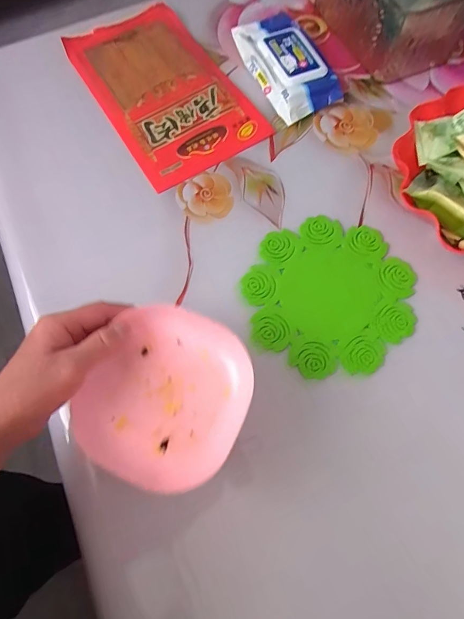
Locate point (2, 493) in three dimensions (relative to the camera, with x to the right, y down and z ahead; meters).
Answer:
(-0.252, 0.203, 0.405)

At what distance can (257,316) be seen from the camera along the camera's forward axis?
0.39 meters

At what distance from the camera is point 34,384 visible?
25.4 cm

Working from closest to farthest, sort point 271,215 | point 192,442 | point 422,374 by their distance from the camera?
point 192,442, point 422,374, point 271,215

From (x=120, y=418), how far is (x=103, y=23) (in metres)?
0.61

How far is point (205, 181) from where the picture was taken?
0.44 metres

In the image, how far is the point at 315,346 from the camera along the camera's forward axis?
374 millimetres

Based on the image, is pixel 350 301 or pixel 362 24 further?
pixel 362 24

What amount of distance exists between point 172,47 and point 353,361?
0.49m

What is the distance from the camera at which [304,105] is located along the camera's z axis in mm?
473

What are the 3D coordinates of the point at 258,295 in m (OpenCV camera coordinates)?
(0.027, -0.014, 0.393)

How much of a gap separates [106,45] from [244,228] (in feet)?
1.18

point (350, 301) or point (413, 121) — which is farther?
point (413, 121)

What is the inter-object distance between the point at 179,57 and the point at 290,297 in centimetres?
37.5

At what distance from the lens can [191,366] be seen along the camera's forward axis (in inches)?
12.09

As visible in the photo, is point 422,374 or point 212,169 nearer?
point 422,374

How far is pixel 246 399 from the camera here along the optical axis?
286mm

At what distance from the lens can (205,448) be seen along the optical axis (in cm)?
27.7

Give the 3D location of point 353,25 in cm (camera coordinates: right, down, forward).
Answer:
(16.1, -37.5, 50.5)

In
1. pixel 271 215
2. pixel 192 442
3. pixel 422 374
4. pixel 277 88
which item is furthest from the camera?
pixel 277 88

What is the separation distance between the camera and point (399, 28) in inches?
17.74

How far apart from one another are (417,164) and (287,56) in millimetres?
217

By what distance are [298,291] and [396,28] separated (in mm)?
343
